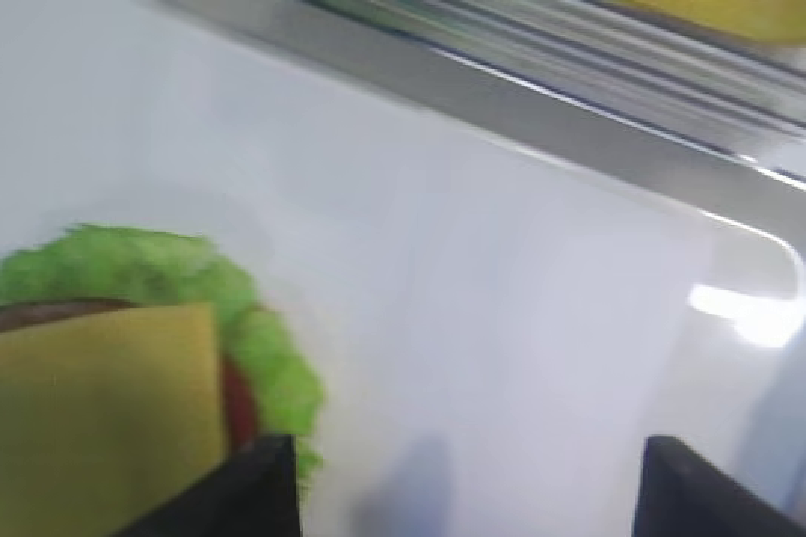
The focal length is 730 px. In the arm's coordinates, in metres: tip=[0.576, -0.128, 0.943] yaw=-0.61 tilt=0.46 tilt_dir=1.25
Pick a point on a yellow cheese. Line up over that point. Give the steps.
Yellow cheese: at (103, 403)
Spot straight below the gripper: (515, 439)
Error right in the picture ≈ -0.103 m
Error up in the picture ≈ 0.012 m
Picture right, in the arm's axes = (cos(yaw), sin(yaw)) = (cos(-0.61), sin(-0.61)) = (0.820, -0.573)
Picture up, in the arm's axes = (-sin(yaw), cos(yaw)) = (0.573, 0.820)
Move = error right × picture right + error up × picture up = -0.103 × (0.820, -0.573) + 0.012 × (0.573, 0.820) = (-0.078, 0.069) m
New position = tip + move = (0.576, -0.128) + (-0.078, 0.069) = (0.498, -0.059) m
Distance to move = √((-0.078)² + 0.069²) = 0.104 m
Lined up before moving (within 0.02 m)? 0.104 ≥ 0.02, so no
